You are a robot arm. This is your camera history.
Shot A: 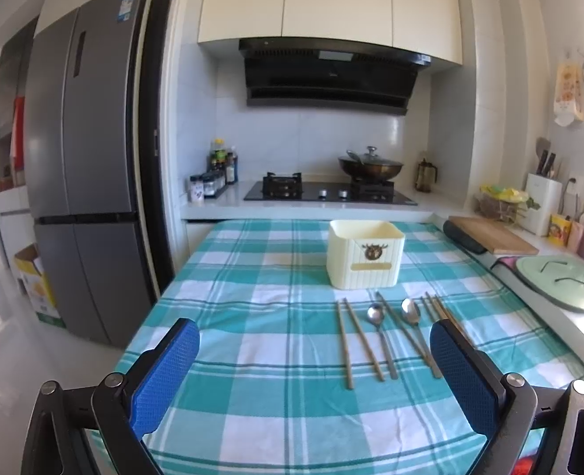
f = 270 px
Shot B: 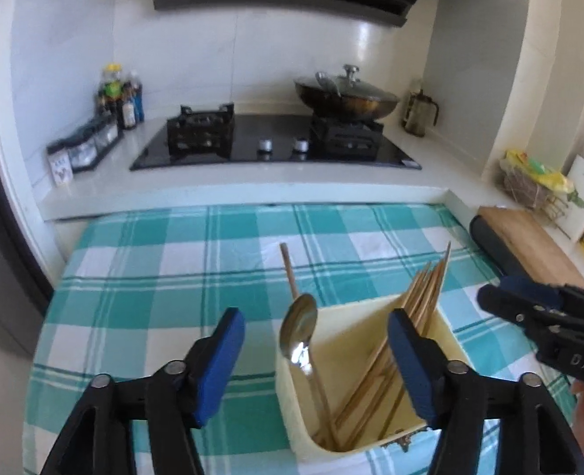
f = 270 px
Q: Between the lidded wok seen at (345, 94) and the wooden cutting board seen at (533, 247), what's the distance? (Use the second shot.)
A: 56.3cm
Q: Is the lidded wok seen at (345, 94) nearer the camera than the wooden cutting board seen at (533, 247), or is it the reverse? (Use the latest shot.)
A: the wooden cutting board
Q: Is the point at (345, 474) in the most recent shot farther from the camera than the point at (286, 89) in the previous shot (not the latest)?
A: nope
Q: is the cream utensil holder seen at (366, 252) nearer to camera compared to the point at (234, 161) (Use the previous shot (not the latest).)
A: yep
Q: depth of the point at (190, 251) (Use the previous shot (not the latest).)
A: 108.6cm
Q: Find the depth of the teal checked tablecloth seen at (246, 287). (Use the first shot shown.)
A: 60.5cm
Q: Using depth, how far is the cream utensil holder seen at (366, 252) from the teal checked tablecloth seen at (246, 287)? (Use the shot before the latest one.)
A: 27.6cm
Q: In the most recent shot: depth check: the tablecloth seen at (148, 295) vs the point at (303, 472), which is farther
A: the tablecloth seen at (148, 295)
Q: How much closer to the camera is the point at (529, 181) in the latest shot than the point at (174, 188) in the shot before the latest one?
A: 40.3cm
